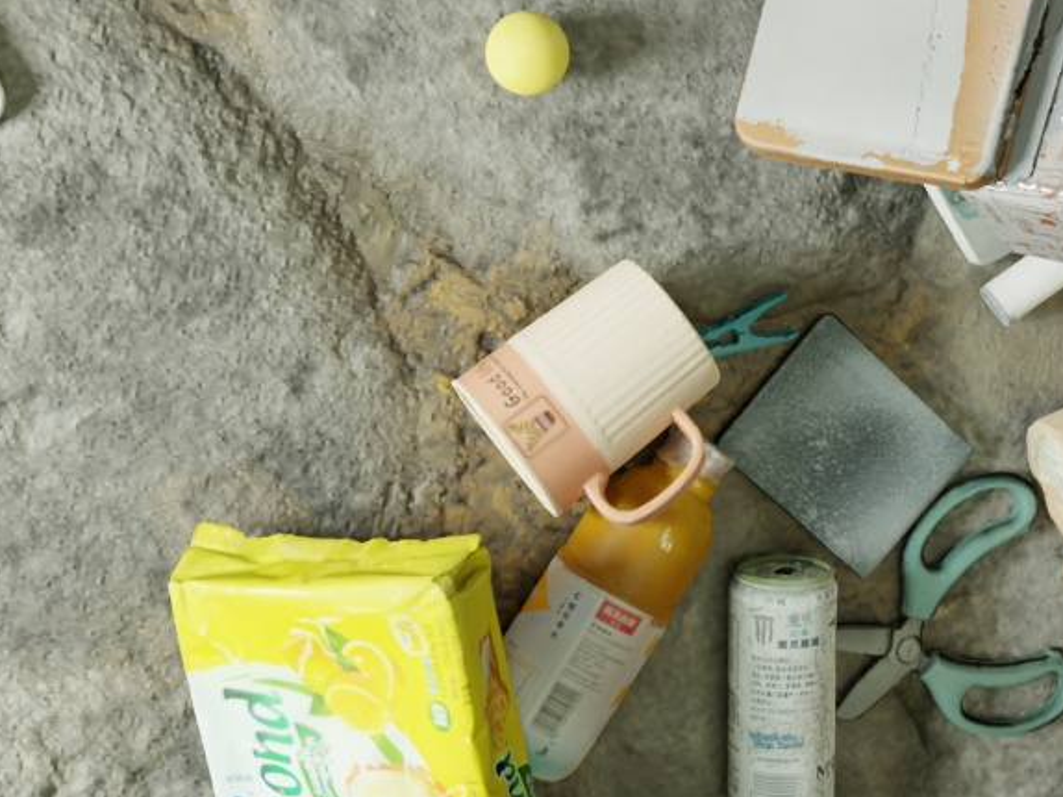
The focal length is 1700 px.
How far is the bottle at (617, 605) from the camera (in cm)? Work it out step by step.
Endpoints: (727, 458), (531, 770)
True span ~ 18.7 cm
Span in pixels = sqrt((727 - 531)**2 + (770 - 458)**2) = 368 px
Depth = focal length * true span / span in pixels = 1700 * 18.7 / 368 = 86.4 cm
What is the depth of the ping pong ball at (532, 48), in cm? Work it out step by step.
Endpoints: (484, 53), (570, 53)
True span ~ 4.2 cm
Span in pixels = 570 - 484 = 86 px
Depth = focal length * true span / span in pixels = 1700 * 4.2 / 86 = 83.0 cm
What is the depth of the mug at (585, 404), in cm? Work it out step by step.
Endpoints: (512, 466), (699, 333)
True span ~ 11.3 cm
Span in pixels = sqrt((699 - 512)**2 + (466 - 333)**2) = 229 px
Depth = focal length * true span / span in pixels = 1700 * 11.3 / 229 = 83.9 cm
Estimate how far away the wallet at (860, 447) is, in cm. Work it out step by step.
Endpoints: (767, 378), (922, 514)
True span ~ 11.2 cm
Span in pixels = sqrt((922 - 767)**2 + (514 - 378)**2) = 206 px
Depth = focal length * true span / span in pixels = 1700 * 11.2 / 206 = 92.4 cm
